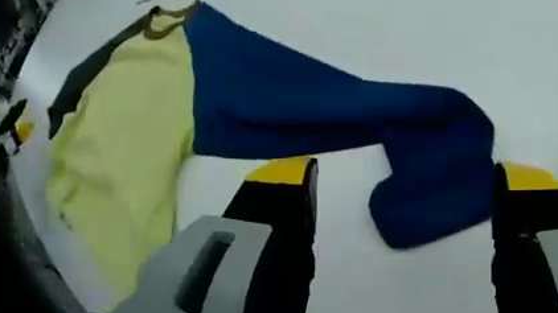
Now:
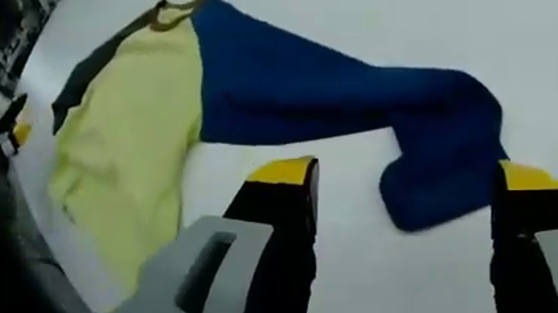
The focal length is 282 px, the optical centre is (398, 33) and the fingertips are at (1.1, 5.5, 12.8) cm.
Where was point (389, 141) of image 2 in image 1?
[379, 159]
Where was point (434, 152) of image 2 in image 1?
[425, 169]
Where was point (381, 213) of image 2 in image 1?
[371, 230]
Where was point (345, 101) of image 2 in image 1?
[336, 116]
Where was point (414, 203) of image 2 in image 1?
[405, 221]
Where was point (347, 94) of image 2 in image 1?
[338, 109]
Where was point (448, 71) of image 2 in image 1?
[439, 88]
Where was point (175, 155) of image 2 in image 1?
[169, 167]
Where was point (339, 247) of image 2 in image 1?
[333, 260]
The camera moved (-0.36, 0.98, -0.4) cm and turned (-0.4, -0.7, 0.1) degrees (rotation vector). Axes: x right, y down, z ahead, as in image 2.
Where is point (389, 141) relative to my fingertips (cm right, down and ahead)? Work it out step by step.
In image 1: (379, 159)
Lens distortion: too large to triangulate
Estimated depth ≈ 18.6 cm
Right of the camera ≈ -0.6 cm
Down from the camera ≈ 7.6 cm
Offset = (right, down, depth) − fingertips = (-0.6, 7.6, 18.6) − (1.1, 5.5, 12.8) = (-1.7, 2.1, 5.8) cm
Between the fingers? no
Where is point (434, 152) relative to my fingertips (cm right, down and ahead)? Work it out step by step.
In image 1: (425, 169)
Lens distortion: too large to triangulate
Estimated depth ≈ 17.1 cm
Right of the camera ≈ 2.4 cm
Down from the camera ≈ 7.8 cm
Offset = (right, down, depth) − fingertips = (2.4, 7.8, 17.1) − (1.1, 5.5, 12.8) = (1.3, 2.3, 4.3) cm
Between the fingers? no
